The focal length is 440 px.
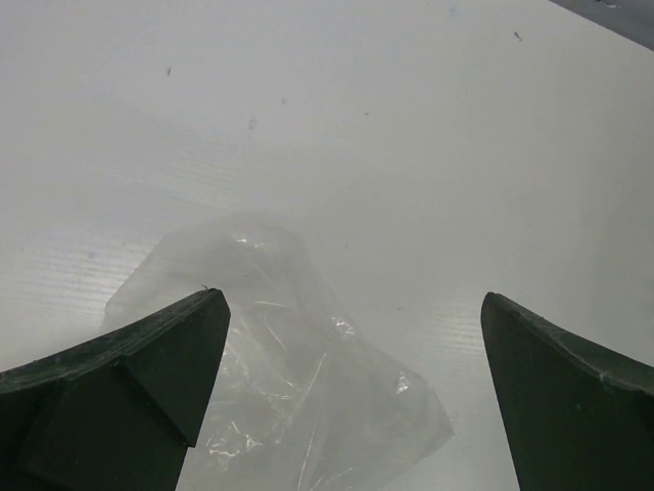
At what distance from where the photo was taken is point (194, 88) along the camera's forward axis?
364 mm

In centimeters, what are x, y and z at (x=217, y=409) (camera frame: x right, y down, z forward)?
(-7.7, 11.6, 31.9)

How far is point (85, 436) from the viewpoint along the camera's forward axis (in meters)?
0.08

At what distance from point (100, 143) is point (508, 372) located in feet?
1.06

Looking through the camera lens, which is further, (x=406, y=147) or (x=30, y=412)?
(x=406, y=147)

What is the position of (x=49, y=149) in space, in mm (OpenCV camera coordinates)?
(-192, -67, 325)

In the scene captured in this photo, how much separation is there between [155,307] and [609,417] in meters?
0.30

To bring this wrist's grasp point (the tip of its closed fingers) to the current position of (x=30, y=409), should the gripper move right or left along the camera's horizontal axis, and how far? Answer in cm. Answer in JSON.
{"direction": "left", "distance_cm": 5.3}

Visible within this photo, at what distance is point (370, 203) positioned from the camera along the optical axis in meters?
0.39

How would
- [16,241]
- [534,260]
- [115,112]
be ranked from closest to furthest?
[16,241] → [115,112] → [534,260]

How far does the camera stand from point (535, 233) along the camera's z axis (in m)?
0.43

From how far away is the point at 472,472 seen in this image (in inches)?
14.25

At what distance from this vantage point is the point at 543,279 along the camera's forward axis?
1.390ft

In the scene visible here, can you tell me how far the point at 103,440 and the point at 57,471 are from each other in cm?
1.2

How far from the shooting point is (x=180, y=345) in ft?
0.40

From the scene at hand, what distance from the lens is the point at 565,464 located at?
82 mm

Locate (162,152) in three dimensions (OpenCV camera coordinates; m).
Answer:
(-0.123, -0.070, 0.346)

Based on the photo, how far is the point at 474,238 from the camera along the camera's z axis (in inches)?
16.18

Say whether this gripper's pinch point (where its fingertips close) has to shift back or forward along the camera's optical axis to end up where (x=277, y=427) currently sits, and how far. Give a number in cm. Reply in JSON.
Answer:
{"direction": "forward", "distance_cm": 17.8}

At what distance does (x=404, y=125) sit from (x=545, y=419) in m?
0.36

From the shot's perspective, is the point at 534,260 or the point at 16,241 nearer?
the point at 16,241

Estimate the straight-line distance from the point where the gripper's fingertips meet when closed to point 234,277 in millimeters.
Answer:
208

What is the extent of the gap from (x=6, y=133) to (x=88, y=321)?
0.14m

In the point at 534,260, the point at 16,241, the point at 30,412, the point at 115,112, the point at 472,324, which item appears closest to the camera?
the point at 30,412

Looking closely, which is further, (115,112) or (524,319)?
(115,112)

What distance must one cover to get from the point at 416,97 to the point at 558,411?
38.6 centimetres

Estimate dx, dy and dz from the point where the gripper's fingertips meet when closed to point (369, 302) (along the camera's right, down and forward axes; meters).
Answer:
(0.027, 0.029, 0.219)
